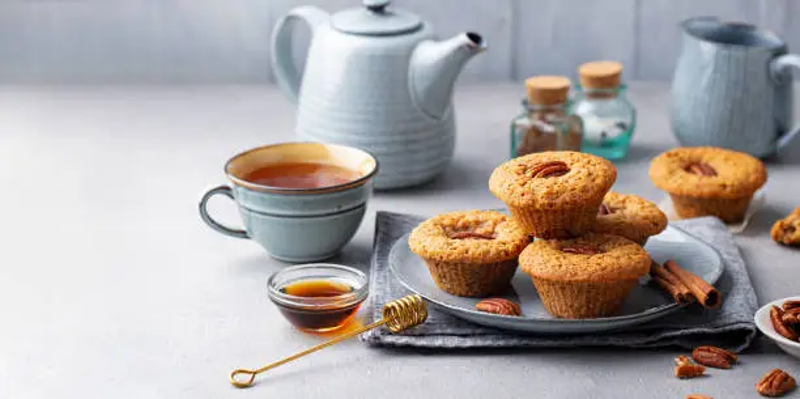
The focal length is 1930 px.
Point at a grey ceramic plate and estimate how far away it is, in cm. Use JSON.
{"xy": [536, 313], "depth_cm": 117.4}
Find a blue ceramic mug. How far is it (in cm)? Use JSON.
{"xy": [297, 207], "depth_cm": 125.8}
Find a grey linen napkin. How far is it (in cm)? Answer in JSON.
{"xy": [647, 334], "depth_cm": 116.0}
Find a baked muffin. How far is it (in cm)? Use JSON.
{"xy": [553, 191], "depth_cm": 116.2}
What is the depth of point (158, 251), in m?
1.32
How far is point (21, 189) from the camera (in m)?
1.46
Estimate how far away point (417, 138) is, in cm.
142.9
